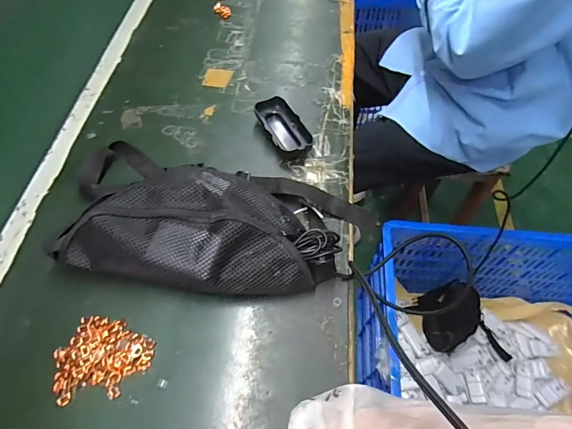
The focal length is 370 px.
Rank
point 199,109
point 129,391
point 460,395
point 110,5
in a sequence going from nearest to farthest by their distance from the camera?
1. point 129,391
2. point 199,109
3. point 110,5
4. point 460,395

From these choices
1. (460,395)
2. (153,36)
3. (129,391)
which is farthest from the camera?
(460,395)

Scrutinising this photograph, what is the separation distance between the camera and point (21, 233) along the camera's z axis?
0.465 meters

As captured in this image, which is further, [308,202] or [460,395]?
[460,395]

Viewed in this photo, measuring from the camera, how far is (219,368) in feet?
1.251

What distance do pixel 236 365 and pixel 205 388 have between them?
0.037 m

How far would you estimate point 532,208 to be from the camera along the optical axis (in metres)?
1.346

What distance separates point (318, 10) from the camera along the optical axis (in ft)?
2.469

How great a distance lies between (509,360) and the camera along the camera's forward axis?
102.2 cm

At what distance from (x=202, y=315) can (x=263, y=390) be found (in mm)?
102

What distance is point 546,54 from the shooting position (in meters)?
0.576

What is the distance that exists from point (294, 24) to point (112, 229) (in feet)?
1.782

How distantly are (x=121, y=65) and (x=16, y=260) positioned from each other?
0.366 meters

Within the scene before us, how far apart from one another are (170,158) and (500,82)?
0.564 m

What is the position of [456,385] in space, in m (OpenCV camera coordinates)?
(0.453, 0.454, 0.983)

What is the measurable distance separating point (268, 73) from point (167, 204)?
1.114 feet

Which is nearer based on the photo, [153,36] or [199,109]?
[199,109]

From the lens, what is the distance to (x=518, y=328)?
1077 mm

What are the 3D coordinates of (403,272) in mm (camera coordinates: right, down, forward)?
(330, 162, 1045)

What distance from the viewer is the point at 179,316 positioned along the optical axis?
0.406 meters

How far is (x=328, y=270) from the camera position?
43.4 cm

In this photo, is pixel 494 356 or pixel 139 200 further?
pixel 494 356

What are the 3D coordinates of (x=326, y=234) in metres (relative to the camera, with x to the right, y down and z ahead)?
(0.045, 0.021, 0.405)
